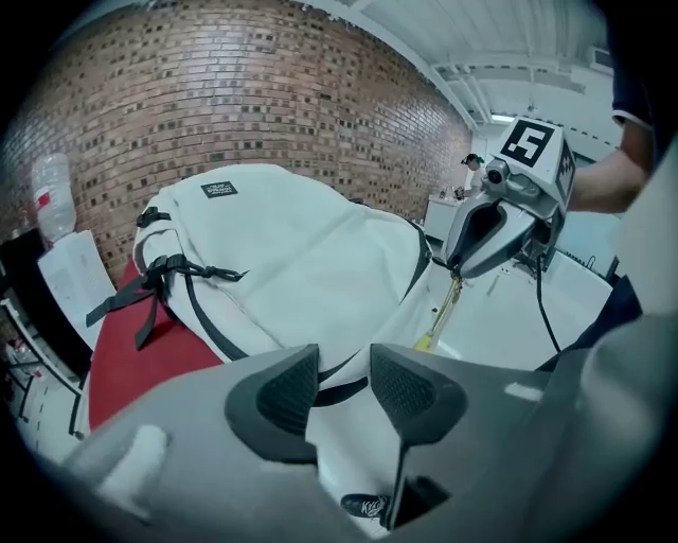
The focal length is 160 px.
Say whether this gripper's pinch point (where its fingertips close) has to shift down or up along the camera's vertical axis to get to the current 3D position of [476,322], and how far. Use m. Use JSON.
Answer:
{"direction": "down", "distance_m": 0.438}

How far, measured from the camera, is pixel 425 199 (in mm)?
2135

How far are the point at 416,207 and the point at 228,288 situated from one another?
2457 millimetres

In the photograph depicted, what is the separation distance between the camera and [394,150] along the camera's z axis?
55.41 inches

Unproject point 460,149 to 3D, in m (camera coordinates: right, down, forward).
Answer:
(2.278, -2.240, 2.198)

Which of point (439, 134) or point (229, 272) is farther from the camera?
point (439, 134)

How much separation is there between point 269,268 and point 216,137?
1107mm

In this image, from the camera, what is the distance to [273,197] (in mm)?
193

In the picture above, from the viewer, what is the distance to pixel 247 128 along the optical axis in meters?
0.704

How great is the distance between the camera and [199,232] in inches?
5.08

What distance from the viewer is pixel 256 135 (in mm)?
756

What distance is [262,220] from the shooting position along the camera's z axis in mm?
165

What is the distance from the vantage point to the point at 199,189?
141 mm

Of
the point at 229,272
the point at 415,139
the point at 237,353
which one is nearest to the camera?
the point at 237,353

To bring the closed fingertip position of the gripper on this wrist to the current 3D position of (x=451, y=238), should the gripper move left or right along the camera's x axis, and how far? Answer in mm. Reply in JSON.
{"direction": "right", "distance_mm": 131}

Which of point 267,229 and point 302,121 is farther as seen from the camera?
point 302,121

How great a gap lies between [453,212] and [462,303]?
142.8 cm

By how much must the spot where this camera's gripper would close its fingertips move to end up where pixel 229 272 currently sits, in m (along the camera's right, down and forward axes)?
(-0.107, -0.049, 0.016)

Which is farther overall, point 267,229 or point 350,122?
point 350,122

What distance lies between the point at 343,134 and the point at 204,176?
132.1 cm

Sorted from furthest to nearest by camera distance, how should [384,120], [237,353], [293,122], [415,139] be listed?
[415,139] → [384,120] → [293,122] → [237,353]

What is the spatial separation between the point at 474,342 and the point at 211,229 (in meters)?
1.591

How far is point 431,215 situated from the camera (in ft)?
7.307

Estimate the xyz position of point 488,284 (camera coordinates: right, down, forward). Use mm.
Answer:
(1783, 214, 1510)

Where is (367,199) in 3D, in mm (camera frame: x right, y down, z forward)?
(267, -665, 1509)

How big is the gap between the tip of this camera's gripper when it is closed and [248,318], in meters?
0.080

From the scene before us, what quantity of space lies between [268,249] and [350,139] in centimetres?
141.5
